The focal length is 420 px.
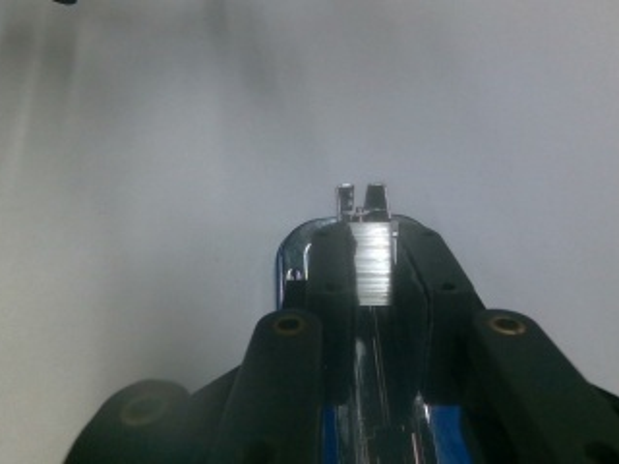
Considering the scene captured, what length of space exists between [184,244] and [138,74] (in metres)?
0.10

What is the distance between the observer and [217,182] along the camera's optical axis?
17.7 cm

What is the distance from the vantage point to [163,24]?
23.2 centimetres

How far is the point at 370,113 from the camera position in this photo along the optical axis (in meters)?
0.19

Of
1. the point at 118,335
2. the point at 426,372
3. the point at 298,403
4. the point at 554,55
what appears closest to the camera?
the point at 298,403

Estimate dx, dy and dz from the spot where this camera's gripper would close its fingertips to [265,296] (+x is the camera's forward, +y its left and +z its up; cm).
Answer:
(3.9, 3.1, -1.7)

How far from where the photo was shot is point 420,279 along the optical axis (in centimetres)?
7.9

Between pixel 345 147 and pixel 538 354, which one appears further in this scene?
pixel 345 147

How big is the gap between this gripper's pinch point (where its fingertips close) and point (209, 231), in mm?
76

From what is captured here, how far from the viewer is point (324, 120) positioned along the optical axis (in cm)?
19.2

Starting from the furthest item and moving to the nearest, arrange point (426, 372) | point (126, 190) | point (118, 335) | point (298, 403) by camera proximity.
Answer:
1. point (126, 190)
2. point (118, 335)
3. point (426, 372)
4. point (298, 403)

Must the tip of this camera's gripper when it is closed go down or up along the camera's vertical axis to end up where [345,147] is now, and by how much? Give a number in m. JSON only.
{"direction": "up", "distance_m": 0.043}

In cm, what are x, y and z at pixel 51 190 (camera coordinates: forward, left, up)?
(17.9, 10.7, 1.7)

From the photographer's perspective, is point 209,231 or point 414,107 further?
point 414,107

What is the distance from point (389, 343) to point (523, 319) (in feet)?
0.11

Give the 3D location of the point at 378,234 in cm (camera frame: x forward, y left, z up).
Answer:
(9.5, -1.6, -0.1)

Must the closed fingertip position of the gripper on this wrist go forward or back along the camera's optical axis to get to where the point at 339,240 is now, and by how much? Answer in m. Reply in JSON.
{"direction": "back", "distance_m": 0.020}

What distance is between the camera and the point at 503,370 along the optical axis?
5.6 cm

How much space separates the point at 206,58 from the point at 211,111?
0.04 metres

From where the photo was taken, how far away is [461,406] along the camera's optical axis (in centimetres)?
7.1

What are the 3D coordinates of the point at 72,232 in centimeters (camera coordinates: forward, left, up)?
(16.8, 9.2, 0.0)

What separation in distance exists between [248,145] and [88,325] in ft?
0.31

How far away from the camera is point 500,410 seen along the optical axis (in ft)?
0.18

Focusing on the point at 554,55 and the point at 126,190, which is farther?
the point at 554,55

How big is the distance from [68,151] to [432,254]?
0.564ft

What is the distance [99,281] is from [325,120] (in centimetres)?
11.4

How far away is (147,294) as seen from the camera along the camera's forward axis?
0.15m
